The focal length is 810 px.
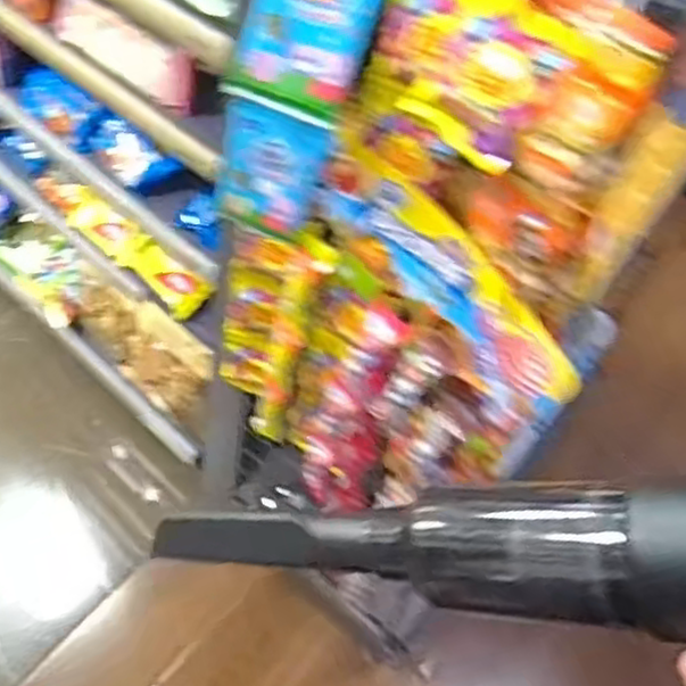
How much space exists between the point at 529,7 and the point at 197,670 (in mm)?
1157

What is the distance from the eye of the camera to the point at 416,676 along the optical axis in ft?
4.62

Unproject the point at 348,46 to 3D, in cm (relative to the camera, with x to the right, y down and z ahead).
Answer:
(0.5, -22.5, 59.1)

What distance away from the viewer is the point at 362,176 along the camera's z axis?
69.6 cm

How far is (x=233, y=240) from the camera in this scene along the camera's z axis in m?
0.88

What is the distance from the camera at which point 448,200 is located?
0.66 m

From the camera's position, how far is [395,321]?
0.76 m

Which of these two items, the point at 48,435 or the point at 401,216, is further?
the point at 48,435

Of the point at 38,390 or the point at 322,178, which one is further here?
the point at 38,390

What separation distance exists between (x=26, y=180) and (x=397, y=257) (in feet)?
2.98

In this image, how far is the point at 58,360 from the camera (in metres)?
1.71

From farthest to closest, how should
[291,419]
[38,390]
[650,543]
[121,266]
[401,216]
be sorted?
1. [38,390]
2. [121,266]
3. [291,419]
4. [401,216]
5. [650,543]

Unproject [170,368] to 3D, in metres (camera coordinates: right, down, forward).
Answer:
(-0.285, 0.038, 1.324)

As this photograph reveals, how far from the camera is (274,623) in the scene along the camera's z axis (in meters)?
1.41

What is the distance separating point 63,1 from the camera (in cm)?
96.4

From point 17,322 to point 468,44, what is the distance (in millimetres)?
1341

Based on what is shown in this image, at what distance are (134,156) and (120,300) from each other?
0.941 ft

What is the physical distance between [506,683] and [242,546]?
105.9 centimetres

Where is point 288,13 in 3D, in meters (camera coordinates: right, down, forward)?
(-0.040, -0.249, 0.580)

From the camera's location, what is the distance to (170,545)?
48.5 centimetres

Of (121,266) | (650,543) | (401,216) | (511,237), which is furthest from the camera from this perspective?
(121,266)

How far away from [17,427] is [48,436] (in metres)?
0.07

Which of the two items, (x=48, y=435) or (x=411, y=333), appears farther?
(x=48, y=435)
